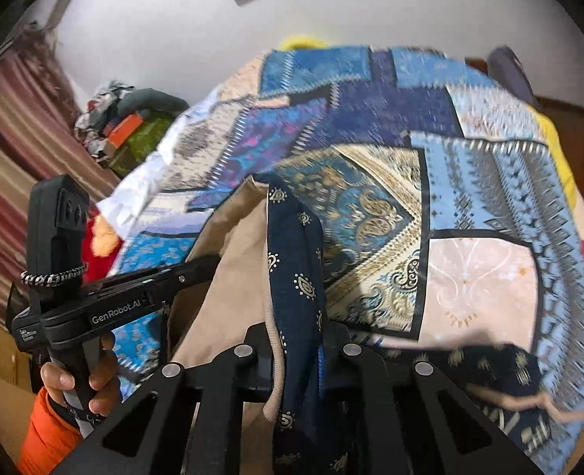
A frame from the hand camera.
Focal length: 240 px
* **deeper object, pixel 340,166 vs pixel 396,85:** Pixel 396,85
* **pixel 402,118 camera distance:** 25.1 cm
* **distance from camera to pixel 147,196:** 54.8 cm
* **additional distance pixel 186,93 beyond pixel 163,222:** 88.6 cm
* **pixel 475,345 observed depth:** 10.9 cm
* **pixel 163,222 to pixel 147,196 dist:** 20.3 cm
